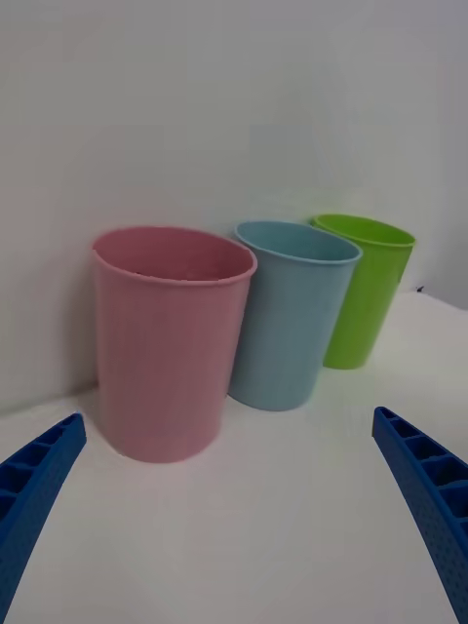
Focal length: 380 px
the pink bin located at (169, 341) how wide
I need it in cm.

My estimate is 14.4 centimetres.

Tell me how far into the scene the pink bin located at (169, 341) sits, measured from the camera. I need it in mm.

About 350 millimetres from the camera.

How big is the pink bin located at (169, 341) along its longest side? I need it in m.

About 0.267 metres.

